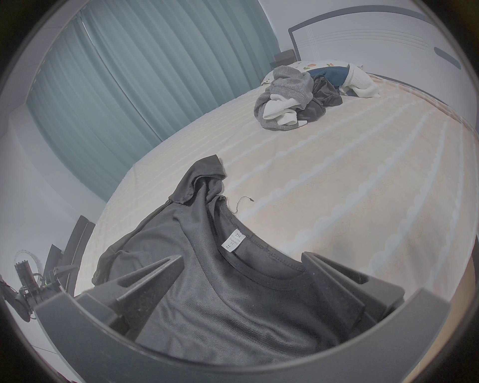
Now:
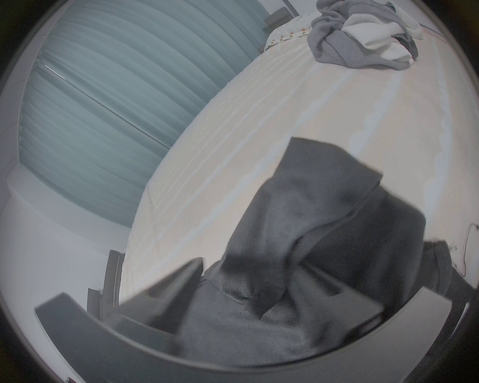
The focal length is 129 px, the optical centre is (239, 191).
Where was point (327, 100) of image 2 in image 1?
[231, 145]
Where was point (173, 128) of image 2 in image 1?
[169, 123]
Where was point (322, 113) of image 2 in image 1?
[225, 151]
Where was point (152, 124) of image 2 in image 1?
[153, 116]
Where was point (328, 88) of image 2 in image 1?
[239, 138]
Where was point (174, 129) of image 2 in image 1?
[170, 125]
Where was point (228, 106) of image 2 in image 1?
[206, 128]
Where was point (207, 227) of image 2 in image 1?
[167, 189]
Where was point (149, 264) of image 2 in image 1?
[128, 212]
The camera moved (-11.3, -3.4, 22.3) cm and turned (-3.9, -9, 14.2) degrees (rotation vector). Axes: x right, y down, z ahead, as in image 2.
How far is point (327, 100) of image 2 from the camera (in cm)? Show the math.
In image 1: (231, 145)
Lens distortion: too large to triangulate
Depth by eye ≈ 12.5 cm
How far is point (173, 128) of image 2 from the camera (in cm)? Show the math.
In image 1: (169, 123)
Lens distortion: too large to triangulate
Depth by eye ≈ 111.9 cm
